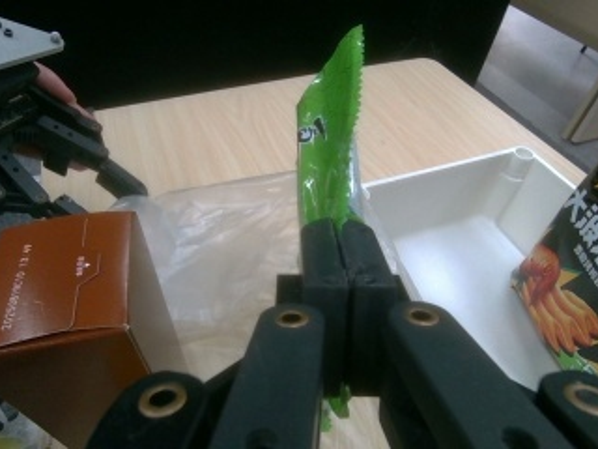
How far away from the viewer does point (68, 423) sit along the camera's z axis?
0.529ft

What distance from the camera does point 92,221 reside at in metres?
0.152

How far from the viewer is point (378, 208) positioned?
35.7cm

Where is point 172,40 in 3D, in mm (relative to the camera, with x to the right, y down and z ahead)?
(-331, -483, 1059)

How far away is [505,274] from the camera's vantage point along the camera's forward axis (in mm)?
379

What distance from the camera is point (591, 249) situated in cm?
26.3

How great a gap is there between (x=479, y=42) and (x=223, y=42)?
855 millimetres

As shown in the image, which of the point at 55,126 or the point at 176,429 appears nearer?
the point at 176,429

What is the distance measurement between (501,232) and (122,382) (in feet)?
1.254

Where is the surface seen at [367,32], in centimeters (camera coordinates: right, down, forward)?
(23.3, -65.4, 138.4)

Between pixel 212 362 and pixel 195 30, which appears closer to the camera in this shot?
pixel 212 362

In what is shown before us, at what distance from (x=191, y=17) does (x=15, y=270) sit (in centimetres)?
107.7

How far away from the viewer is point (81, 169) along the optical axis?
1.005 feet

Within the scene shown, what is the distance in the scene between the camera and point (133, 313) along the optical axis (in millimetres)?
134

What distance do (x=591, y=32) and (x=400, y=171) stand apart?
149.1 cm

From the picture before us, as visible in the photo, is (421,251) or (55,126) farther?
(421,251)

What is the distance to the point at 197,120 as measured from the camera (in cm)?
52.9

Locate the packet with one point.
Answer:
(326, 141)
